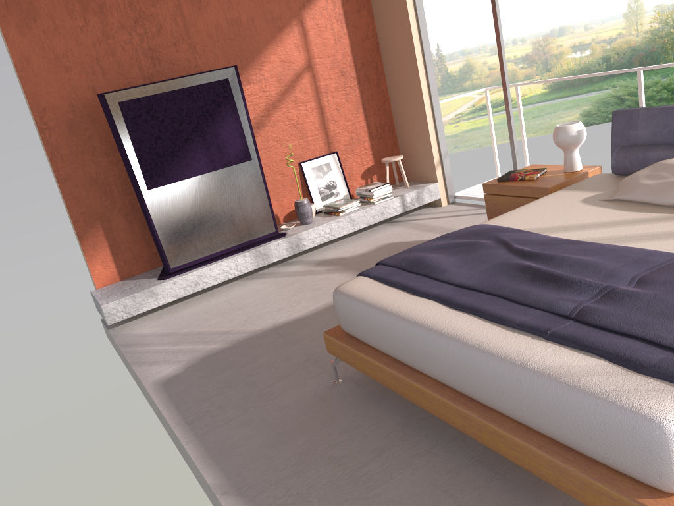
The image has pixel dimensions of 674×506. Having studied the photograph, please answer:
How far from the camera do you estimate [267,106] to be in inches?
226

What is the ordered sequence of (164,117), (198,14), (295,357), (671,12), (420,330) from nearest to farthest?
(420,330)
(295,357)
(164,117)
(198,14)
(671,12)

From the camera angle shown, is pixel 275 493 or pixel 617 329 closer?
pixel 617 329

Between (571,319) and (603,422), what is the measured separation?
1.64ft

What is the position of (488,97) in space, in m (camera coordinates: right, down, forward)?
(1.65, -1.70, 6.39)

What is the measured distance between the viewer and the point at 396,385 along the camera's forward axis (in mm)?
2621

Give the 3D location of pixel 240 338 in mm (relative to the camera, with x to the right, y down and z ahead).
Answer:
(-679, 604, 4108)

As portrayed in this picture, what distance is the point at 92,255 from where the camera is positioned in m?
5.12

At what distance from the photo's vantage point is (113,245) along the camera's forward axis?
5198mm

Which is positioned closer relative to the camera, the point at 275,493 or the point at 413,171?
the point at 275,493

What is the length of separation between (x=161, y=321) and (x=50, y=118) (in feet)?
6.24

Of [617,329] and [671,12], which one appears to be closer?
[617,329]

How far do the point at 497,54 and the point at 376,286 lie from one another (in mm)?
20674

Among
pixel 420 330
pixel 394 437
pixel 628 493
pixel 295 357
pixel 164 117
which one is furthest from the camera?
pixel 164 117

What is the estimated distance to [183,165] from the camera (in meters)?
4.98

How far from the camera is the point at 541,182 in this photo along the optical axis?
4.09 metres

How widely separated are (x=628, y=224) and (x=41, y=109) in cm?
441

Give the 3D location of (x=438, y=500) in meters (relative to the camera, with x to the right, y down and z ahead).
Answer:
(0.38, 0.94, 2.22)

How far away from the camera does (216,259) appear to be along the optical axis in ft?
17.0

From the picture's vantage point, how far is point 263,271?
550 cm

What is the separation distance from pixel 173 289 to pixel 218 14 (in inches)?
101

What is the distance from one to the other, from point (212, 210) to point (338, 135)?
1.76 m

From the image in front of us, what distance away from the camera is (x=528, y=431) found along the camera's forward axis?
2003 mm
